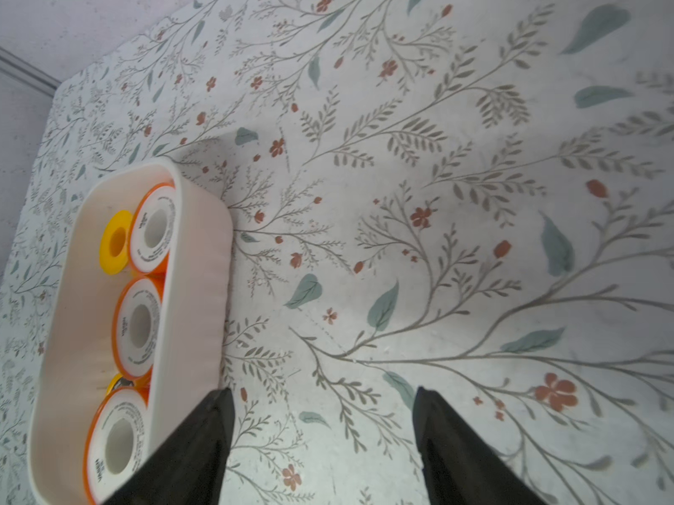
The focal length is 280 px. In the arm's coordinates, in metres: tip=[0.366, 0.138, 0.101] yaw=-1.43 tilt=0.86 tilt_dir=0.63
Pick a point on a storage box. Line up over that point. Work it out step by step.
Storage box: pixel (193, 306)
Where the gripper would land: (394, 374)
Gap right in the image: about -0.130 m
Gap up in the image: about 0.038 m
Image right, in the arm's axes = (cos(yaw), sin(yaw)) = (cos(-1.43), sin(-1.43)) = (0.140, -0.990)
Image up, in the arm's axes = (-sin(yaw), cos(yaw)) = (0.990, 0.140)
Move = gap right * image right + gap up * image up = -0.130 * (0.140, -0.990) + 0.038 * (0.990, 0.140) = (0.019, 0.134) m
Goal = tip + move = (0.366, 0.138) + (0.019, 0.134) = (0.385, 0.272) m
Length of the move = sqrt(0.019^2 + 0.134^2) = 0.135 m
Lined up before moving (within 0.02 m)? 0.135 >= 0.02, so no
